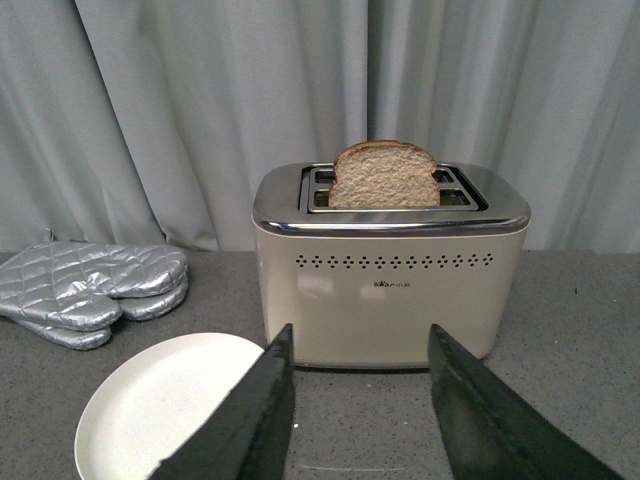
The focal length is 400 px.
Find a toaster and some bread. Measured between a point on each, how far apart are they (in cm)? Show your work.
Toaster: at (361, 280), depth ≈ 34.5 cm
Bread: at (381, 174), depth ≈ 34.9 cm
Offset across the image ≈ 9.4 cm
Depth offset = 34.9 - 34.5 = 0.4 cm
Distance = √(offset across the image² + depth offset²) = √(9.4² + 0.4²) = 9.4 cm
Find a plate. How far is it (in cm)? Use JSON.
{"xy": [158, 397], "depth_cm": 39.1}
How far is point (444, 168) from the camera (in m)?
0.43
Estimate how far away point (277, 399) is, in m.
0.07
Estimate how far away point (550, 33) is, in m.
0.50
